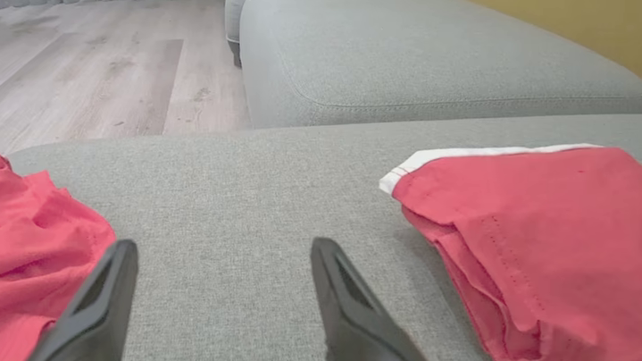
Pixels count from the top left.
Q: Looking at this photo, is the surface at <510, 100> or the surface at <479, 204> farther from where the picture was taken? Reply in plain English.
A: I'd go with the surface at <510, 100>.
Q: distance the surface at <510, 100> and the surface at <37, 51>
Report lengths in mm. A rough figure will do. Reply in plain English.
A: About 2241 millimeters apart.
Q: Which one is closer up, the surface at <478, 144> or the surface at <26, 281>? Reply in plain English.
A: It's the surface at <26, 281>.
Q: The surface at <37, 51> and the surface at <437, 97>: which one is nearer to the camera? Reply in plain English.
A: The nearer one is the surface at <437, 97>.
